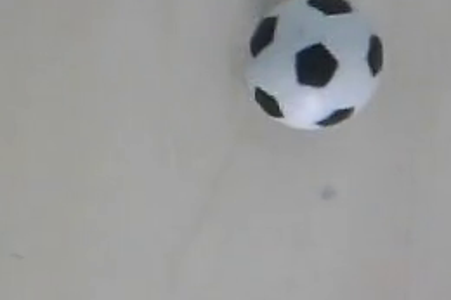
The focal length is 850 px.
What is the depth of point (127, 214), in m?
0.244
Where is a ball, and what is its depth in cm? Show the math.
Location: (314, 59)
Opposite edges: (264, 110), (360, 14)
Size in the image = √((360 − 264)² + (110 − 14)²) = 136 px
True size ≈ 3.2 cm
Depth = focal length × true size / size in the image = 850 × 3.2 / 136 = 20.0 cm
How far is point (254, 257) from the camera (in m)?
0.253
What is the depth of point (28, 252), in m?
0.243
